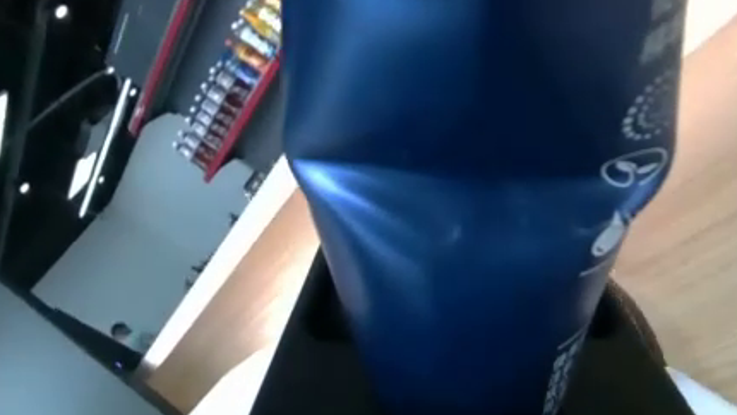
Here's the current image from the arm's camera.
The distance between the lens and the surface at [215, 16] is 2.1 m.
Taking depth into account, the surface at [155, 100] and the surface at [201, 328] are 1.9 m apart.
Along the viewing axis, the surface at [155, 100] lies beyond the surface at [324, 155] by 2.2 m.
